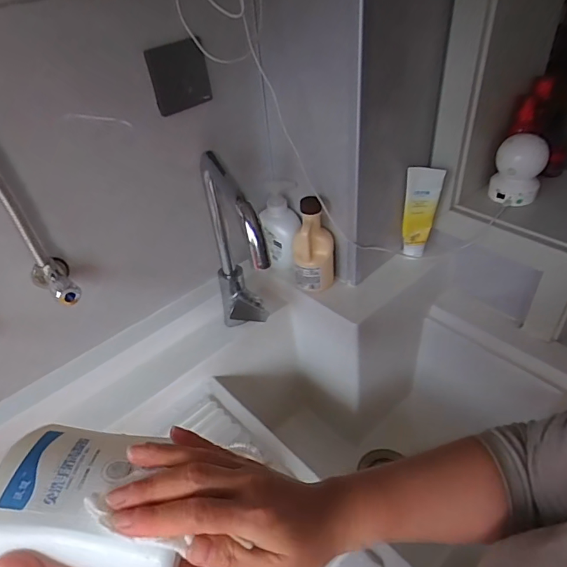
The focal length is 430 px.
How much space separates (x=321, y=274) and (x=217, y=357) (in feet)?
0.78

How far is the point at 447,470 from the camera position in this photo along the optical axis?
0.35 m

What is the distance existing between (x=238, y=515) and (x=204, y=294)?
0.56 m

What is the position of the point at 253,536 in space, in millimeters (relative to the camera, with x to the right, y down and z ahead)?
(-18, 153, 262)

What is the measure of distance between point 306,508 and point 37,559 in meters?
0.16

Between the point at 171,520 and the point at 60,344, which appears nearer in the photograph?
the point at 171,520

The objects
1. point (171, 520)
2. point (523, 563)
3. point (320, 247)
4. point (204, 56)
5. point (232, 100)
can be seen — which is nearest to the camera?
point (171, 520)

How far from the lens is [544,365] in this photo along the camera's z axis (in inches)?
29.11

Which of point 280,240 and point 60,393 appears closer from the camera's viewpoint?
point 60,393

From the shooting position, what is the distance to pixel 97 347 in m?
0.70

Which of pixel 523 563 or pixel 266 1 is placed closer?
pixel 523 563

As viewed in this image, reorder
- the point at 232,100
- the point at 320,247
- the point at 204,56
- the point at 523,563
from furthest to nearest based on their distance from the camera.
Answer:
the point at 320,247 > the point at 232,100 > the point at 204,56 > the point at 523,563

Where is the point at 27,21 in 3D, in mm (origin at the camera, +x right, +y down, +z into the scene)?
(-313, -320, 527)

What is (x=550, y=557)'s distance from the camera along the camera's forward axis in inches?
10.57

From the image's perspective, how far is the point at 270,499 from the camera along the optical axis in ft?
0.91

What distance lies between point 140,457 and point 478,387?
70.1cm

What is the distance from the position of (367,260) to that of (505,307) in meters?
0.29

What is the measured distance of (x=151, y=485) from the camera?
0.26 metres

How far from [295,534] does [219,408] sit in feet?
1.39

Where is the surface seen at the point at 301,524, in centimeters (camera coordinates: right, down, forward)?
(1.2, 15.6, 27.9)

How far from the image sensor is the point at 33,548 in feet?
0.81

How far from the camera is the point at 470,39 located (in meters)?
0.66

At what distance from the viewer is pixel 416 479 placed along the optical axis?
0.35 m
